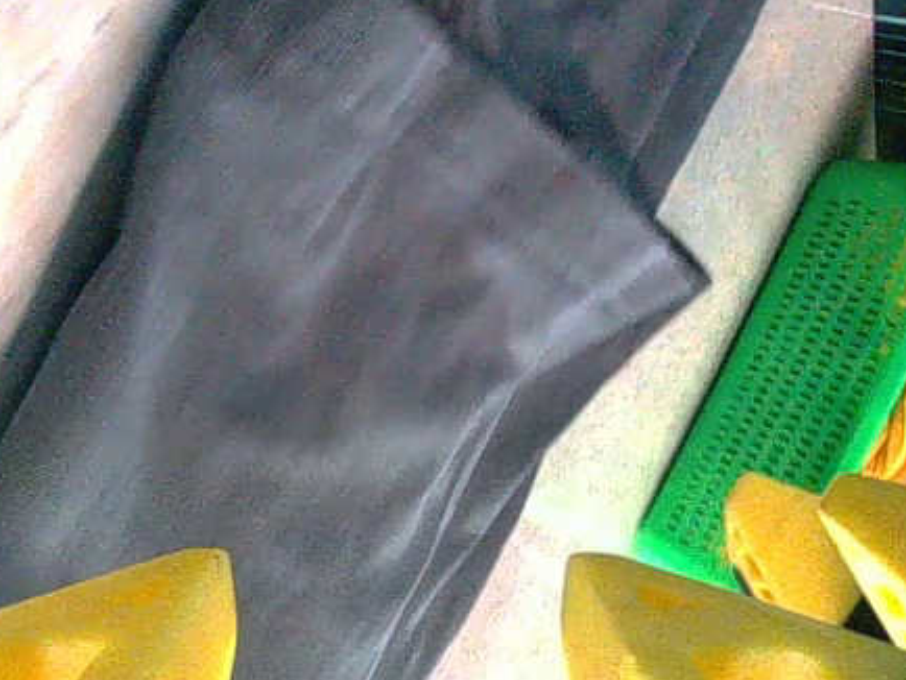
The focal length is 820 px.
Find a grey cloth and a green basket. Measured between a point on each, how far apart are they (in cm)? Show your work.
Grey cloth: at (370, 284), depth: about 18.4 cm
Green basket: at (879, 243), depth: about 48.4 cm
Gap across the image: about 30.2 cm
Depth gap = 48.4 - 18.4 = 30.0 cm
Total distance = sqrt(gap across the image^2 + depth gap^2) = sqrt(30.2^2 + 30.0^2) = 42.6 cm
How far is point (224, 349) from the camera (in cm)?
16.6
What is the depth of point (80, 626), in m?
0.071
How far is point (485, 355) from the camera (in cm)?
21.2
